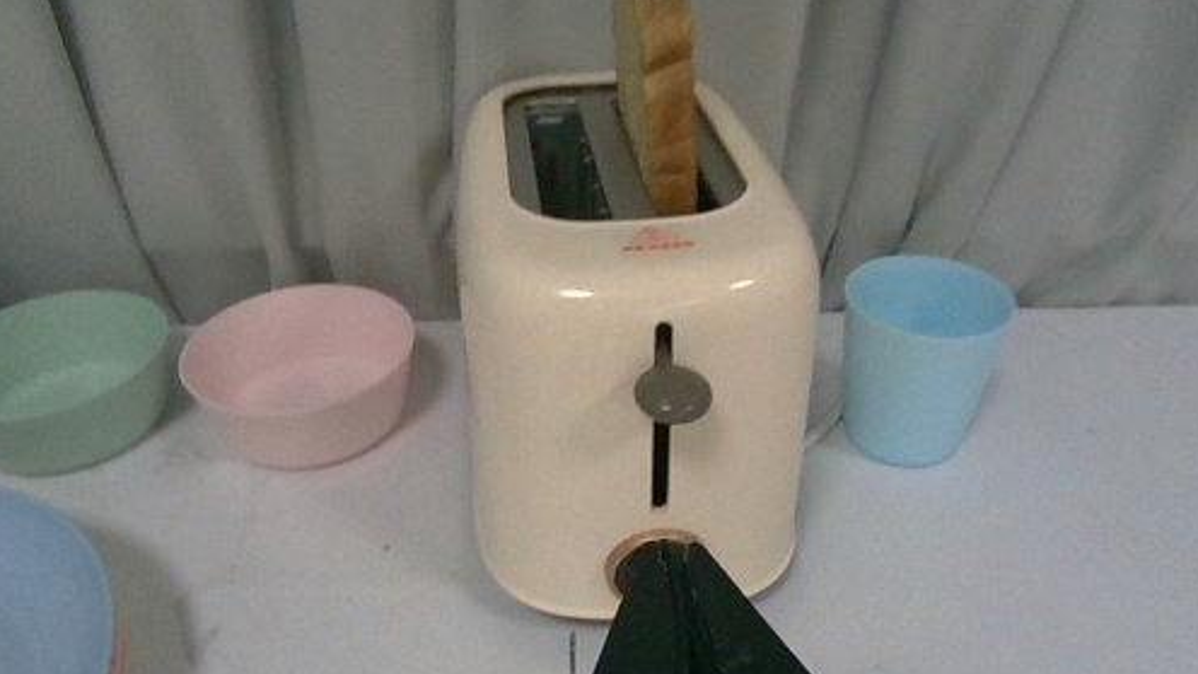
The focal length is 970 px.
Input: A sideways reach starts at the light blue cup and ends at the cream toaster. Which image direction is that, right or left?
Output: left
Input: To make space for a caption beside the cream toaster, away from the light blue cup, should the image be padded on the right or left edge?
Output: left
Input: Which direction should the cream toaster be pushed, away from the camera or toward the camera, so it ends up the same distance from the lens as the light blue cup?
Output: away from the camera
